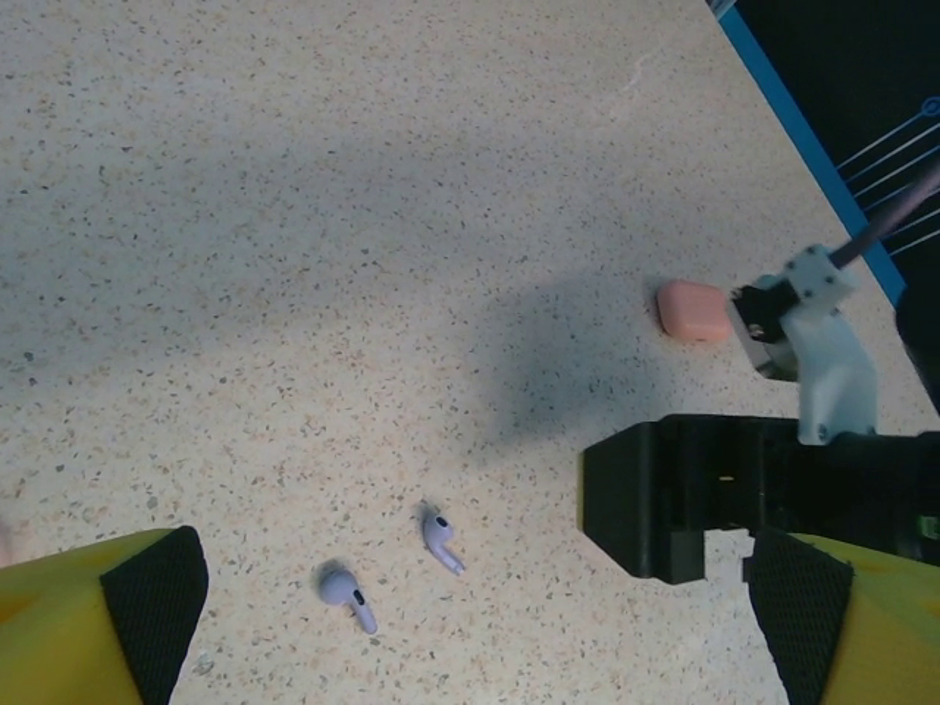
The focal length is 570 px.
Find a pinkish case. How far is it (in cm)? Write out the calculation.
Location: (693, 315)
Edge pixels: (693, 284), (693, 341)
Apparent span = 341 - 284 = 57 px
Actual span ≈ 4.2 cm
Depth = focal length · actual span / apparent span = 570 · 4.2 / 57 = 42.0 cm
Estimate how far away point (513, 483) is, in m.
0.32
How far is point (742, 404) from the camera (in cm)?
42.2
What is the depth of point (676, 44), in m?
0.56
